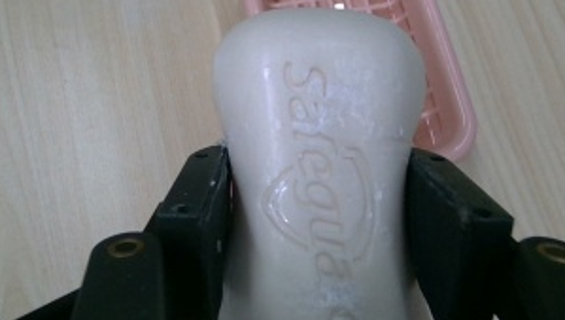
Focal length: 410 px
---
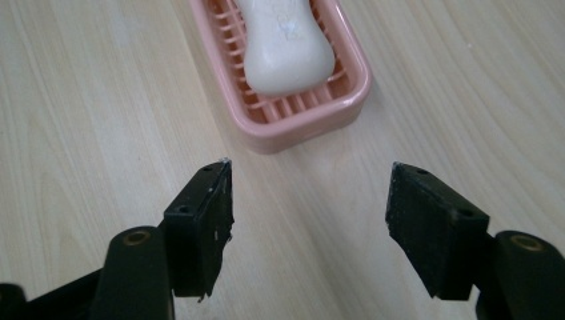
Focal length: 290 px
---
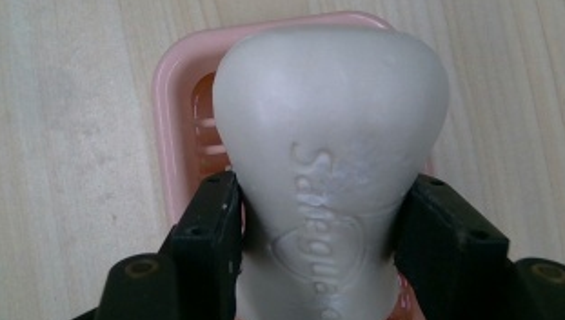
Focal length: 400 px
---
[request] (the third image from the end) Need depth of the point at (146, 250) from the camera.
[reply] Approximately 0.067m.
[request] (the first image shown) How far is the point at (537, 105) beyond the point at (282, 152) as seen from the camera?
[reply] That's about 0.129m.
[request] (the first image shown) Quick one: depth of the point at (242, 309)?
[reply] About 0.084m from the camera.
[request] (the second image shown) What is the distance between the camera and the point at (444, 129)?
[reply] The point at (444, 129) sits about 0.187m away.
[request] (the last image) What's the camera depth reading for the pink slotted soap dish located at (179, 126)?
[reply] The pink slotted soap dish located at (179, 126) sits about 0.121m away.
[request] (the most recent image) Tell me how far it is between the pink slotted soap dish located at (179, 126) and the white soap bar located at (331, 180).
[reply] Close to 0.062m.
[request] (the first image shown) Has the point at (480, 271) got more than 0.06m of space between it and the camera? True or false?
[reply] true
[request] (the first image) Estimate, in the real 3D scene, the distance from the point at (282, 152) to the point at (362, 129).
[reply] 0.016m
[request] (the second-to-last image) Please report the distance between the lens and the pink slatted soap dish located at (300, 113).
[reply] Looks like 0.160m.
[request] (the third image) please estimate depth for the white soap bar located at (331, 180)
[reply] The depth is 0.078m.
